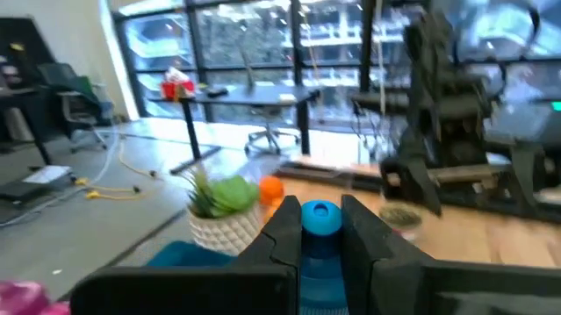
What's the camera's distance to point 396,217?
~635 millimetres
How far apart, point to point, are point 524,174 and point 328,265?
~341 millimetres
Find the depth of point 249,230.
~511 millimetres
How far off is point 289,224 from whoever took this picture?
~80 millimetres
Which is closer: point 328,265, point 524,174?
point 328,265
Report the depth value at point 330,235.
~87 millimetres
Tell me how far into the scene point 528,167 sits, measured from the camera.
~309 millimetres
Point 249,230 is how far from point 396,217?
~340 millimetres
